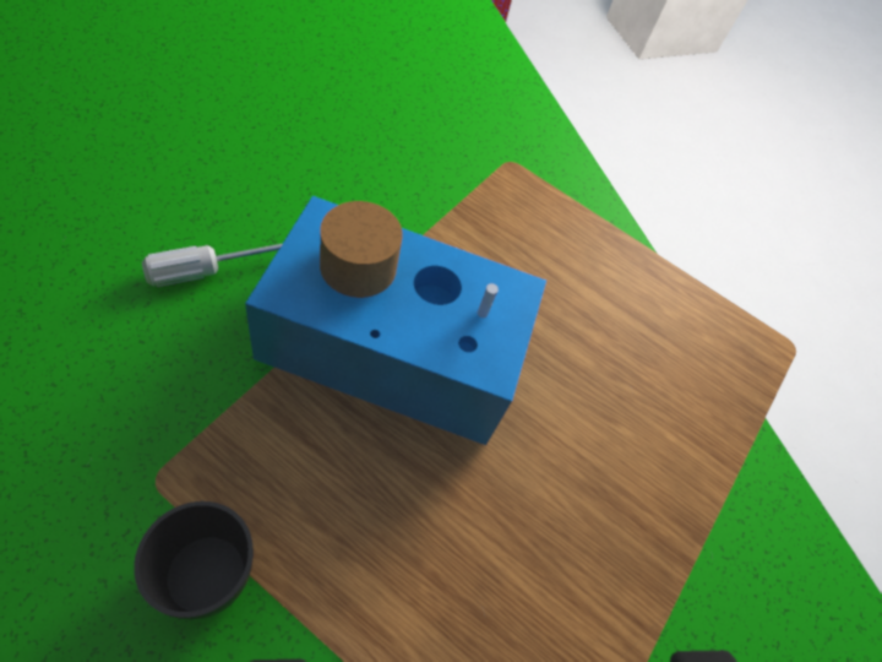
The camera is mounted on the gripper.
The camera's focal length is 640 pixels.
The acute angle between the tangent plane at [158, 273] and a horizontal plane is 54°.
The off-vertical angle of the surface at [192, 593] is 90°.
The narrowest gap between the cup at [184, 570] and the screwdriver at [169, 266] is 16 centimetres.
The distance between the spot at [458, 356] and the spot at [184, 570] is 18 centimetres.
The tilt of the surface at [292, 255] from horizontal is 0°.
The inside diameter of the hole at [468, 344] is 1 centimetre.
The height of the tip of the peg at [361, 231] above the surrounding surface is 3 centimetres.
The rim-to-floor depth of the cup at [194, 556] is 4 centimetres.
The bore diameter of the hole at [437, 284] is 3 centimetres.
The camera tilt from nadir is 34°.
